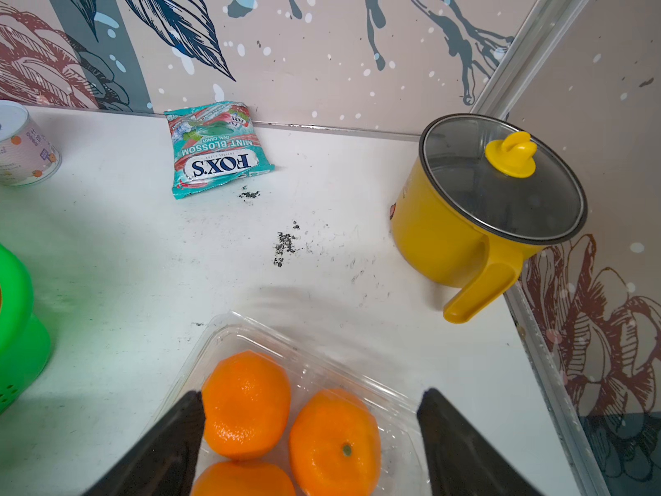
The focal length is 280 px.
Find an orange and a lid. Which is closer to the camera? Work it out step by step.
Orange: pixel (247, 386), depth ≈ 21.9 cm
Lid: pixel (528, 203), depth ≈ 26.0 cm
Compare the depths: 21.9 < 26.0
Answer: orange
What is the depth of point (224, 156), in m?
0.38
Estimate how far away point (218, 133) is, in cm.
39.2
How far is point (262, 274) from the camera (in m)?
0.33
